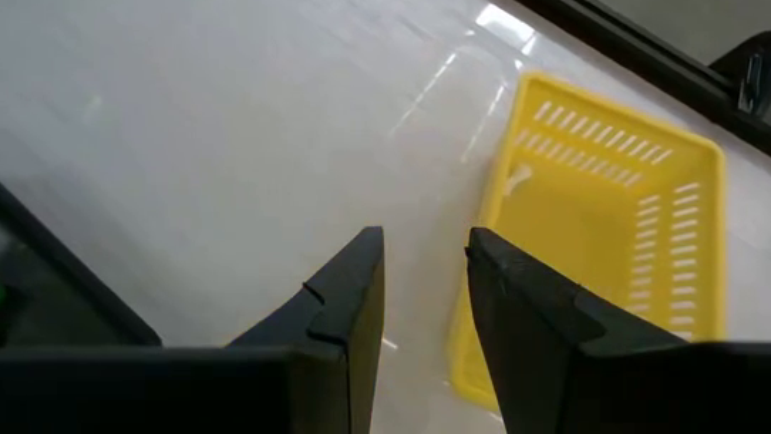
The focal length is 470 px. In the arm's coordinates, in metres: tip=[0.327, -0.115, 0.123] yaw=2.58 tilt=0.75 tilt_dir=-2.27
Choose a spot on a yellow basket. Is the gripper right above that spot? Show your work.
Yellow basket: pixel (609, 219)
Where the gripper would land: (380, 309)
Error right in the image ≈ 0.133 m
Error up in the image ≈ 0.052 m
Image right, in the arm's axes = (cos(yaw), sin(yaw)) = (cos(2.58), sin(2.58)) = (-0.846, 0.533)
Image up, in the arm's axes = (-sin(yaw), cos(yaw)) = (-0.533, -0.846)
Move = error right · image right + error up · image up = 0.133 · (-0.846, 0.533) + 0.052 · (-0.533, -0.846) = (-0.140, 0.027) m
Target = tip + move = (0.327, -0.115) + (-0.140, 0.027) = (0.187, -0.088) m
Length of the move = √((-0.140)² + 0.027²) = 0.143 m
Lined up (within 0.02 m)? 0.143 ≥ 0.02, so no
